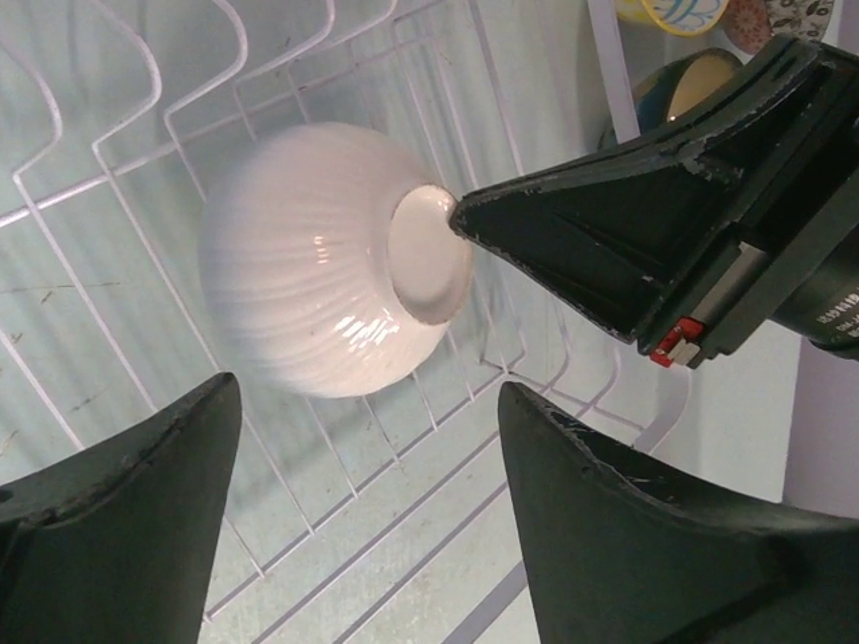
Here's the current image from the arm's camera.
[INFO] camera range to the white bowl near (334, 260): 188mm
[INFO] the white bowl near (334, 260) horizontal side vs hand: left
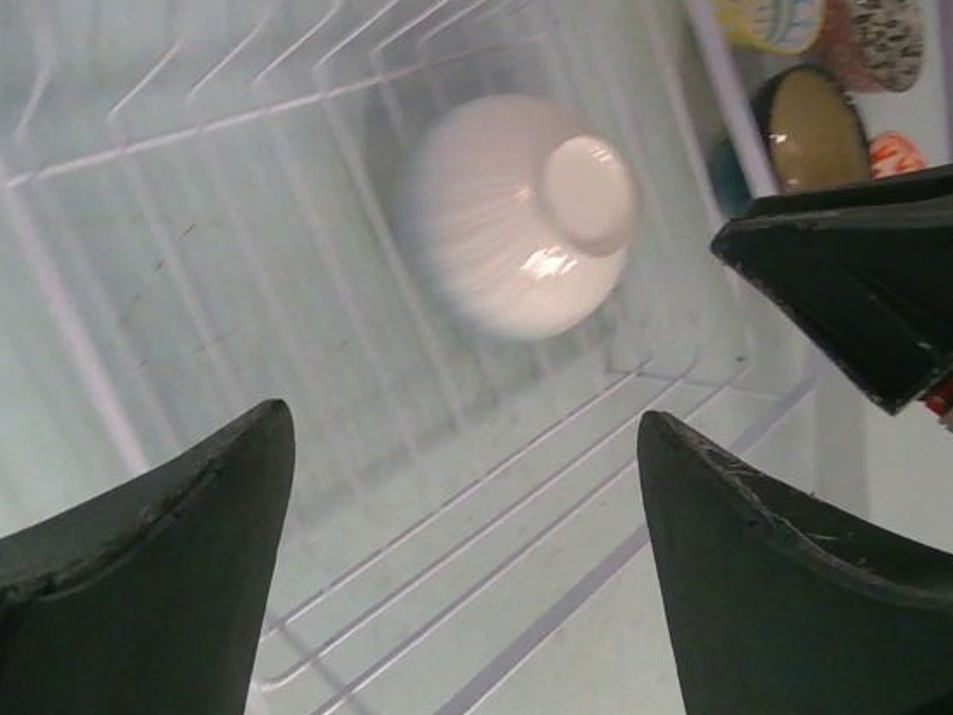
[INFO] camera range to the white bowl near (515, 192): 307mm
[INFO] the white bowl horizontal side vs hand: right
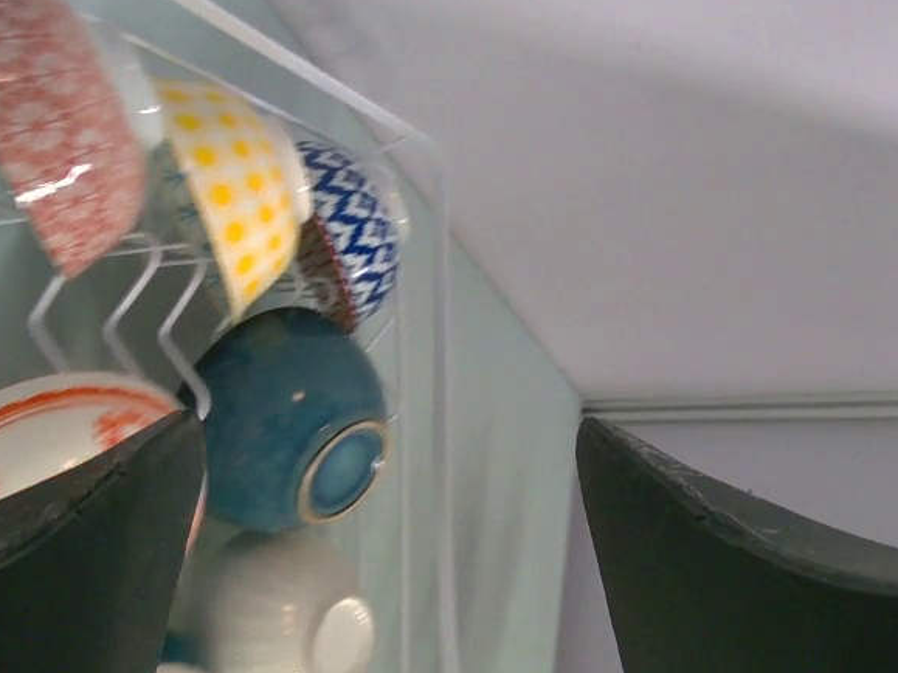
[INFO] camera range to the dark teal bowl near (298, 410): 308mm
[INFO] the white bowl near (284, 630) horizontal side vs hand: left
